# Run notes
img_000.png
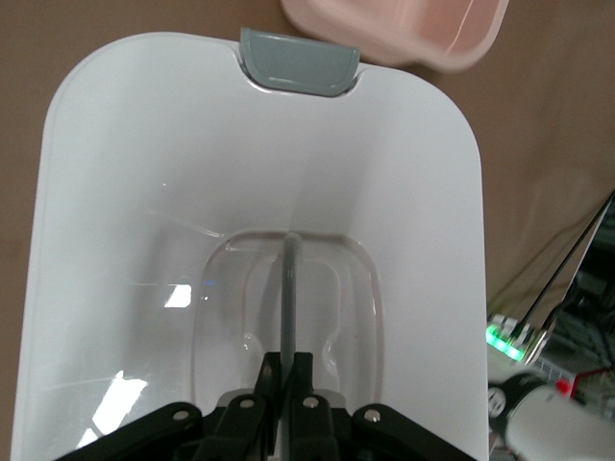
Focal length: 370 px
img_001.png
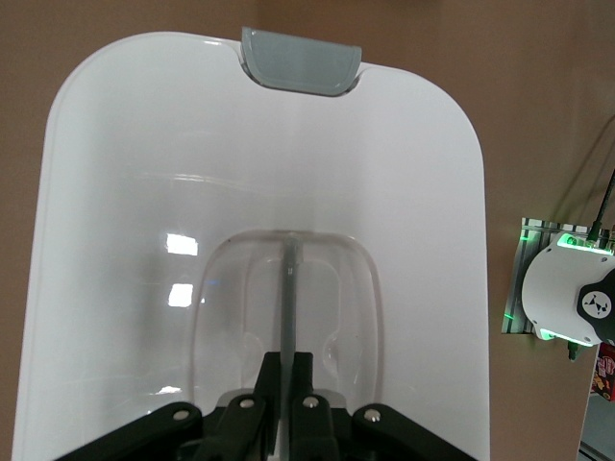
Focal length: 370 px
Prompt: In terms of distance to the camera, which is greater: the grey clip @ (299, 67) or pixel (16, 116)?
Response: pixel (16, 116)

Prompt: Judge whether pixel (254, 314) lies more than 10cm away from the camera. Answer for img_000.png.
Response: Yes

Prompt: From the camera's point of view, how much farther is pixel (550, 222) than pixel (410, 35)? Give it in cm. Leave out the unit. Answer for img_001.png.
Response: 14.3

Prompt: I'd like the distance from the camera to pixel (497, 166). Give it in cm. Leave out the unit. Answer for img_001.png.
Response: 56.3

